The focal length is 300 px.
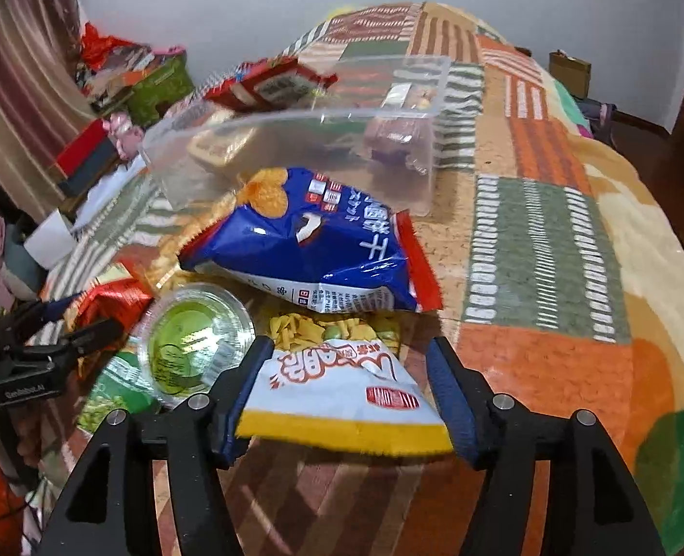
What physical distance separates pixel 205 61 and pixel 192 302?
1892 millimetres

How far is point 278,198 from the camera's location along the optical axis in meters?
0.127

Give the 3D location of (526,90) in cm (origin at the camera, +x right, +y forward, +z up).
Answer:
(25.1, 29.3, 25.5)

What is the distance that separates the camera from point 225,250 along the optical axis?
112mm

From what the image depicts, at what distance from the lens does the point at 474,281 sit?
0.468 feet

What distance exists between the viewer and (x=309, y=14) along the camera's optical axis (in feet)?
3.427

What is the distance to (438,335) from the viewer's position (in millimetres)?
131

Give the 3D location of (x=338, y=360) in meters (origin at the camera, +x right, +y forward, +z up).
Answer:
(-0.001, 0.096, -0.027)

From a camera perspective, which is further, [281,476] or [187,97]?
[187,97]

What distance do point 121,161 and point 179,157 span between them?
99.8cm

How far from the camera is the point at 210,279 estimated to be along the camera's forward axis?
0.126m

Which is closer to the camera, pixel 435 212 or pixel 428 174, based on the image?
pixel 428 174

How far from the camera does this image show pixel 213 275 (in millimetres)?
122

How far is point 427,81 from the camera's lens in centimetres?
21.4

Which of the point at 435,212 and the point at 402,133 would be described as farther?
the point at 435,212

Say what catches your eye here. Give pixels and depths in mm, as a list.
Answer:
- blue chip bag (310,249): 114 mm
- red packet (267,84): 189 mm
- blanket (543,249): 143 mm
- green jelly cup (194,336): 114 mm

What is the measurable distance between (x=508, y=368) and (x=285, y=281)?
0.102 metres

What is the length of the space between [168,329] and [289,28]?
1651 mm
